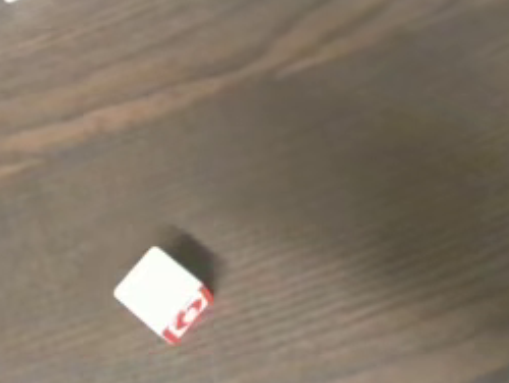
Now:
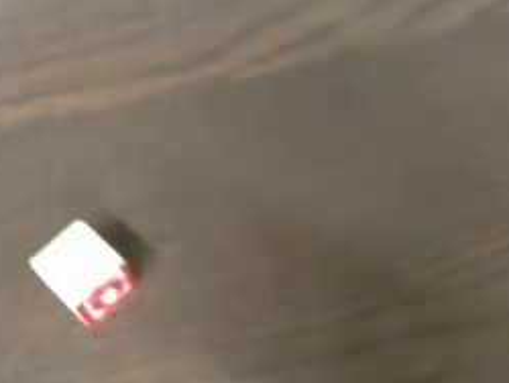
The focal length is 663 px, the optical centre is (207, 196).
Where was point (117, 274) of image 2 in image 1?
[195, 295]
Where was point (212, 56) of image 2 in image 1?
[258, 51]
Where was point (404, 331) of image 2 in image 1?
[477, 325]
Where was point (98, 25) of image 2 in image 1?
[138, 26]
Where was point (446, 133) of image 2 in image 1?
[504, 117]
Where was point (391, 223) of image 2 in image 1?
[456, 216]
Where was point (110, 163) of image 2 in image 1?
[171, 175]
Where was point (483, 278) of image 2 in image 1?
out of view
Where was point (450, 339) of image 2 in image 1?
out of view
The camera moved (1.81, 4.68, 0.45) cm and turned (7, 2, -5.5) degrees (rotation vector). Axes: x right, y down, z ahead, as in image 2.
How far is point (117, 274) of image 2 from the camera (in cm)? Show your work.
Match in image 1: (195, 295)
Lens distortion: small
Corrected for the turn = (195, 295) rotated by (-7, -2, 5.5) degrees = (158, 377)
Shift in y = 377 - 274 = 103 px
Pixels from centre = 377 - 196 = 181 px
Depth = (focal length * move down - pixels from centre * move ahead) / shift = (663 * 4.68 - 181 * 0.45) / 103 = (3102.84 - 81.45) / 103 = 3021.39 / 103 = 29.3 cm
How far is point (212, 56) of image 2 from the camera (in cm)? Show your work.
Match in image 1: (258, 51)
Lens distortion: small
Corrected for the turn = (258, 51) rotated by (-7, -2, 5.5) degrees = (244, 138)
Shift in y = 138 - 56 = 82 px
Pixels from centre = 138 - 196 = -58 px
Depth = (focal length * move down - pixels from centre * move ahead) / shift = (663 * 4.68 - (-58) * 0.45) / 82 = (3102.84 - (-26.1)) / 82 = 3128.94 / 82 = 38.2 cm
